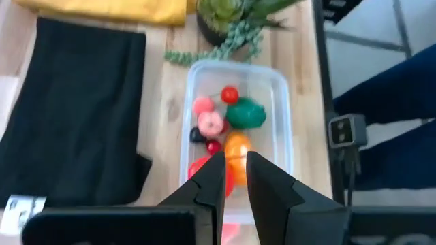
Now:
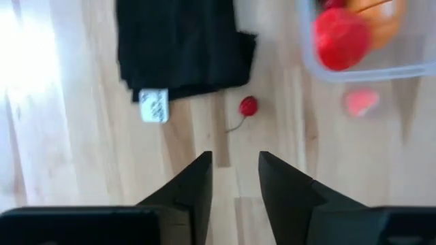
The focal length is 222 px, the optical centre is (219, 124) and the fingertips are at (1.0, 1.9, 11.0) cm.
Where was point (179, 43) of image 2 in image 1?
[76, 152]
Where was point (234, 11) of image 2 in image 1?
[137, 134]
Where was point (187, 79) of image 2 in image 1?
[72, 192]
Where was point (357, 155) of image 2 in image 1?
out of view
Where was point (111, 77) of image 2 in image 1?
out of view
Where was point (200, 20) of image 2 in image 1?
[104, 137]
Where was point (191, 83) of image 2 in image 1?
[77, 196]
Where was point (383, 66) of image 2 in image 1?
[241, 205]
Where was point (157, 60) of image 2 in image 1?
[44, 167]
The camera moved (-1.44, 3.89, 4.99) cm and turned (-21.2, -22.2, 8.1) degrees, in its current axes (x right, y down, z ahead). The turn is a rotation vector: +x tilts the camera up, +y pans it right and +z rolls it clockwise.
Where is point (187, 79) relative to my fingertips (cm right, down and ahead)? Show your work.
In image 1: (72, 192)
Lens distortion: small
Corrected for the turn = (72, 192) rotated by (21.2, 22.2, -8.1) degrees = (182, 114)
Parallax in y = 114 - 79 = 35 px
Pixels from centre = 114 - 124 = -10 px
Depth = (focal length * move down - pixels from centre * move ahead) / parallax = (222 * 3.89 - (-10) * 4.99) / 35 = (863.58 - (-49.9)) / 35 = 913.48 / 35 = 26.1 cm
Right of the camera = (x - centre x) * depth / focal length = (187 - 219) * 26.1 / 222 = -3.8 cm
Down from the camera = (y - centre y) * depth / focal length = (79 - 124) * 26.1 / 222 = -5.3 cm
From the fingertips = (right, down, depth) - fingertips = (-3.8, -5.3, 26.1) - (1.0, 1.9, 11.0) = (-4.8, -7.2, 15.1) cm
Between the fingers? no
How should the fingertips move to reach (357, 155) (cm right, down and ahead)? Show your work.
In image 1: out of view, so can't triangulate
Estimated depth: about 24.5 cm
Right of the camera: about 15.4 cm
Down from the camera: about 3.5 cm
From the fingertips = (right, down, depth) - fingertips = (15.4, 3.5, 24.5) - (1.0, 1.9, 11.0) = (14.4, 1.6, 13.5) cm
Between the fingers? no
